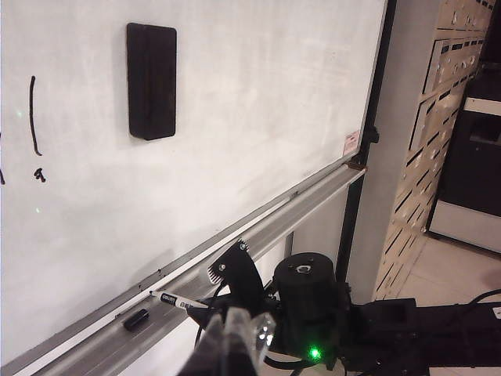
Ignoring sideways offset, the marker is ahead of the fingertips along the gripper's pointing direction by 300 mm.
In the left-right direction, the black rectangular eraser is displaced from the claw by 111 mm left.
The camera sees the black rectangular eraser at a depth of 396 mm.
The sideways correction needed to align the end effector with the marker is 111 mm left.
